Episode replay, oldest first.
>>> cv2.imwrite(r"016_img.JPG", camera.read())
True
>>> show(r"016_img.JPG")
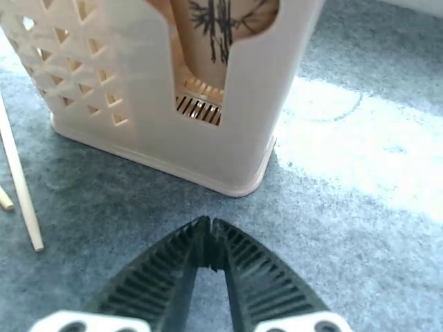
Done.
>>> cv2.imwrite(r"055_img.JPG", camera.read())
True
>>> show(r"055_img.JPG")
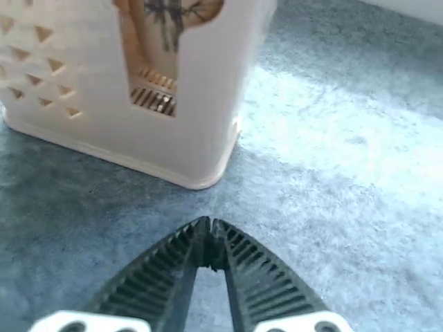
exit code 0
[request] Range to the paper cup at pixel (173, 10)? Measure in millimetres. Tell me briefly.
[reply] Looks like 102 millimetres.
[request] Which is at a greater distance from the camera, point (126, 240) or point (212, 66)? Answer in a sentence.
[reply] Point (126, 240) is further.
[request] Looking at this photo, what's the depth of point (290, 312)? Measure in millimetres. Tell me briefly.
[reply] Maybe 79 millimetres.
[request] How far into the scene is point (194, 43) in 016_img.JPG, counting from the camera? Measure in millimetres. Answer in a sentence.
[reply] The camera is 120 millimetres from point (194, 43) in 016_img.JPG.
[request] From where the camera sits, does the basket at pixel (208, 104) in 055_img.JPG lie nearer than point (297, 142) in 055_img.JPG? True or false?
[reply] true
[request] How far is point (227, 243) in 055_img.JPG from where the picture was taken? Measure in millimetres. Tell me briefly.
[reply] About 110 millimetres from the camera.
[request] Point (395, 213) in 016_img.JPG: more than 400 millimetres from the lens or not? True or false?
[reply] false
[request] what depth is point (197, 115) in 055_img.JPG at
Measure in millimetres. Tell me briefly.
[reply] Roughly 135 millimetres.
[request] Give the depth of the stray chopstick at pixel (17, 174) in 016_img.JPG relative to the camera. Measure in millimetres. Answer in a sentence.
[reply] The camera is 176 millimetres from the stray chopstick at pixel (17, 174) in 016_img.JPG.
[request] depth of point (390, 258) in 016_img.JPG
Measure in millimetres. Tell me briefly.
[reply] About 177 millimetres.
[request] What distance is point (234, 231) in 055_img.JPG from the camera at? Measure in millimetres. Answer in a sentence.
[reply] I'd say 118 millimetres.
